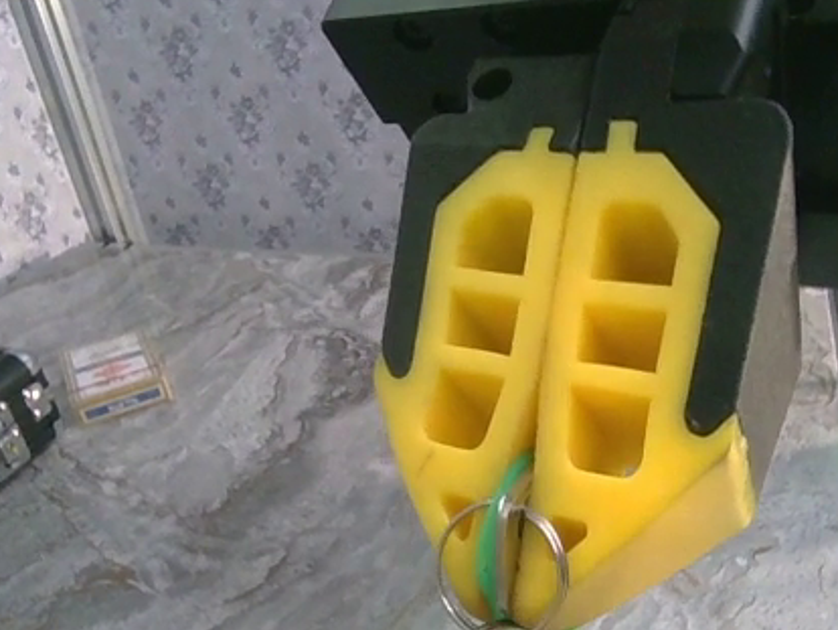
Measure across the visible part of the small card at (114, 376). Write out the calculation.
Real span ≈ 6.0 cm
Edge pixels: (69, 389), (161, 364)
Span in pixels = √((161 − 69)² + (389 − 364)²) = 95 px
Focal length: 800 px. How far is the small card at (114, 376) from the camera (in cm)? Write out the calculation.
Distance from the camera = focal length × real span ÷ span in pixels = 800 × 6.0 ÷ 95 = 50.5 cm
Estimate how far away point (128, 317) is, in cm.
64.5
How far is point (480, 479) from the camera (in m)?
0.106
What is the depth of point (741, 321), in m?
0.092
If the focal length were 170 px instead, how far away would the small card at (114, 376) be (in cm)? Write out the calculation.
Distance from the camera = focal length × real span ÷ span in pixels = 170 × 6.0 ÷ 95 = 10.7 cm
